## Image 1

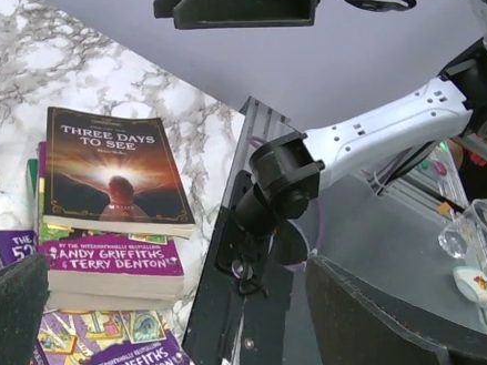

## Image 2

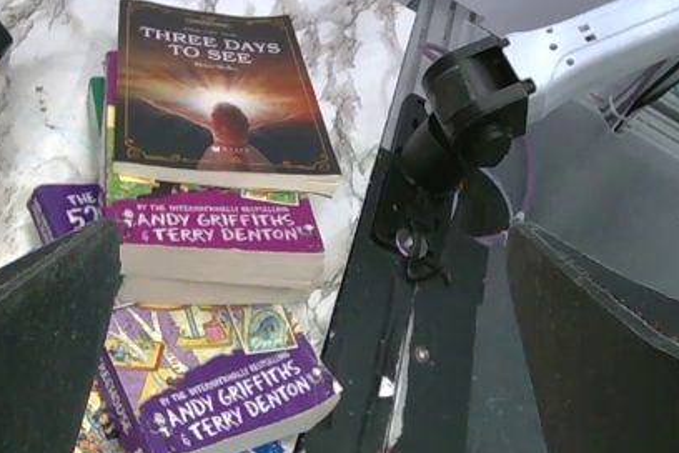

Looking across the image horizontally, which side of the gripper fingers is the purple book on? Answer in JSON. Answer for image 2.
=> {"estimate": "left"}
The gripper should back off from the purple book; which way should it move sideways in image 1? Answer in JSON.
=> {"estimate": "right"}
